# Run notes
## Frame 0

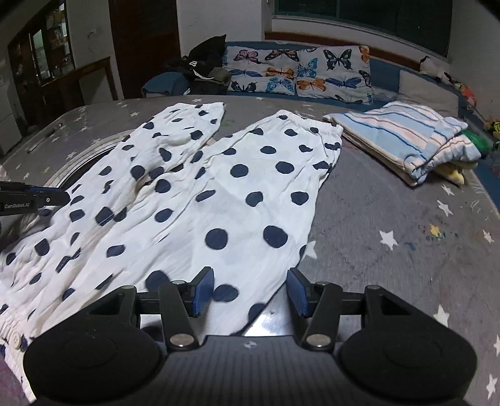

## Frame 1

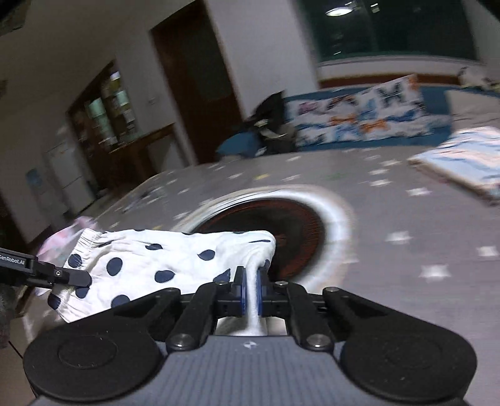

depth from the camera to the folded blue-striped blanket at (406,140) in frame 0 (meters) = 0.249
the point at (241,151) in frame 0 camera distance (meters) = 0.284
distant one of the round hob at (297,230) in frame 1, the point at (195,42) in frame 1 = point at (195,42) in frame 1
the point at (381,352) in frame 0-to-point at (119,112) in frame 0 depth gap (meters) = 0.414
